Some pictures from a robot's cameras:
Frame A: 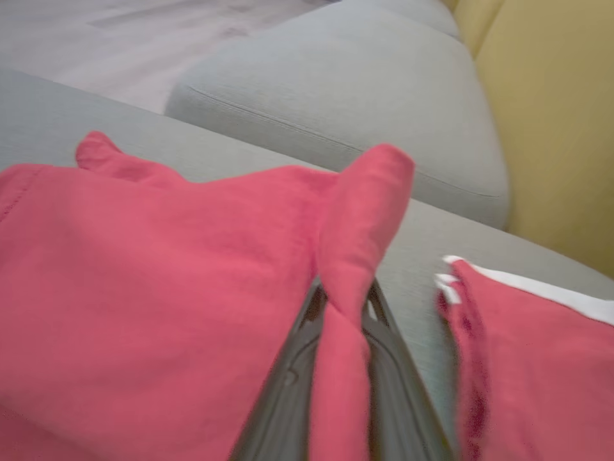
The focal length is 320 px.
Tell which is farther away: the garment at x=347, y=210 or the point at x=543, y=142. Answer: It's the point at x=543, y=142.
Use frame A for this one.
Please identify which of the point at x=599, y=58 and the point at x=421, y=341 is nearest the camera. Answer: The point at x=421, y=341 sits closer.
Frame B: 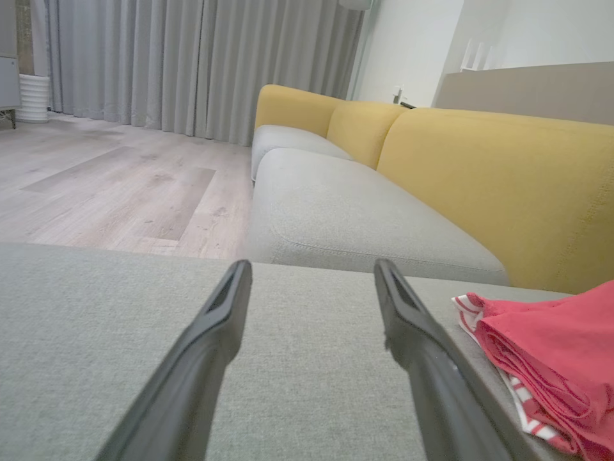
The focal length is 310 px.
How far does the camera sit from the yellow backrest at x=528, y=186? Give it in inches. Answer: Close to 29.3in.
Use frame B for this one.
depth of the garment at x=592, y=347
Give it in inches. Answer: It's roughly 9.3in from the lens.
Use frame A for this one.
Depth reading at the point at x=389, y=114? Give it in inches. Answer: About 19.5in from the camera.
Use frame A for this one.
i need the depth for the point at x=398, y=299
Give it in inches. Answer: It's roughly 8.1in from the lens.
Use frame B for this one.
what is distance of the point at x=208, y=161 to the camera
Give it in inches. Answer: The point at x=208, y=161 sits about 97.7in away.
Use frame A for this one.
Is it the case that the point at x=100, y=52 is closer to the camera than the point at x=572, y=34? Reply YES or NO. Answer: NO
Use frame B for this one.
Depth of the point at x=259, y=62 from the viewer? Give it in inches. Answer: Roughly 128.5in.
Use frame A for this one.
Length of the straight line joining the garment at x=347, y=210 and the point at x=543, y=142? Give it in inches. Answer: 22.8in or so.
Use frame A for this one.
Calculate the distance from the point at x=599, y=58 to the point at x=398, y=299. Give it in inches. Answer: About 21.3in.
